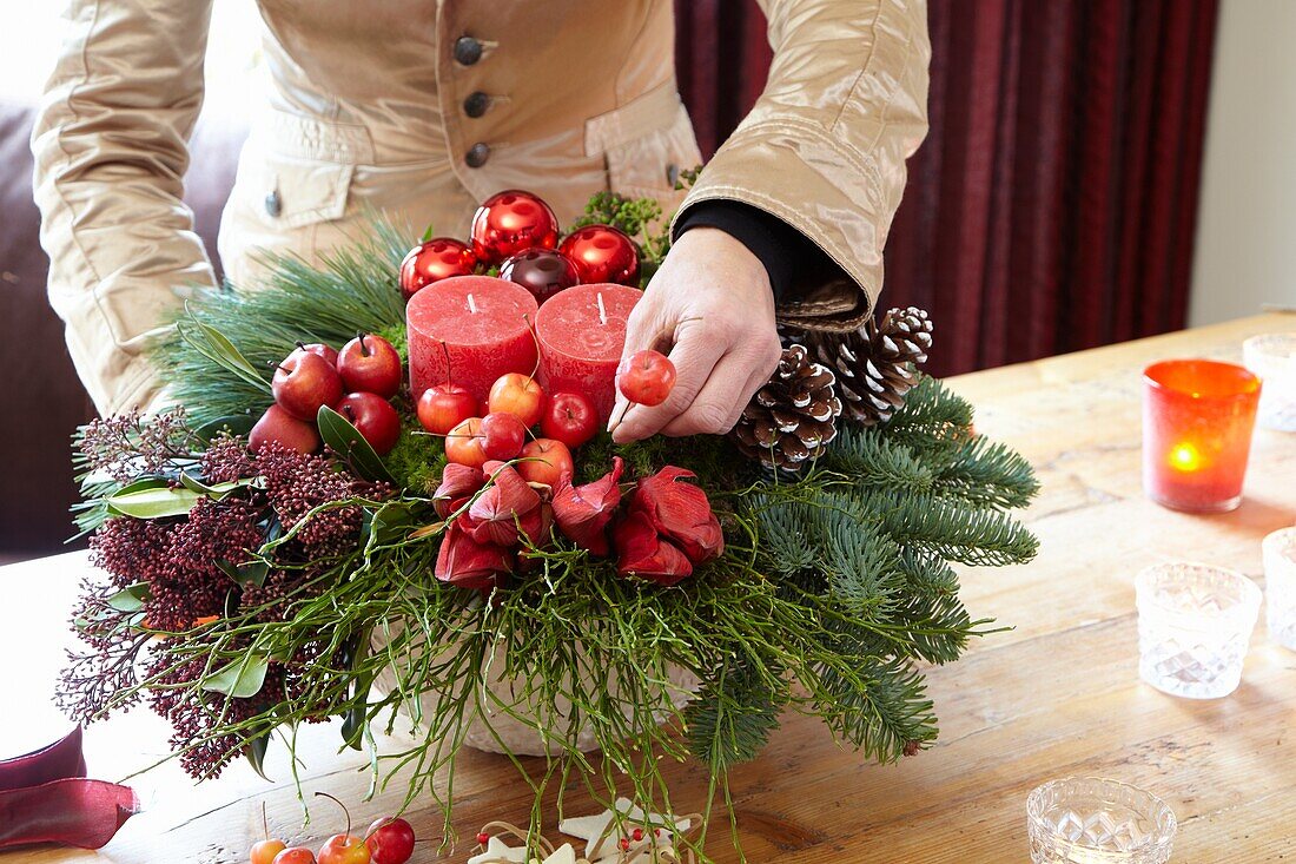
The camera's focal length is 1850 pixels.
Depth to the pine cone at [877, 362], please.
945 millimetres

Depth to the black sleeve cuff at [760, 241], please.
918 millimetres

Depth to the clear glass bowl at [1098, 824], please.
854 millimetres

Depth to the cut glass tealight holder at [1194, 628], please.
958 millimetres

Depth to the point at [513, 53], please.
1274 millimetres

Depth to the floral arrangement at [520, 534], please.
793 millimetres

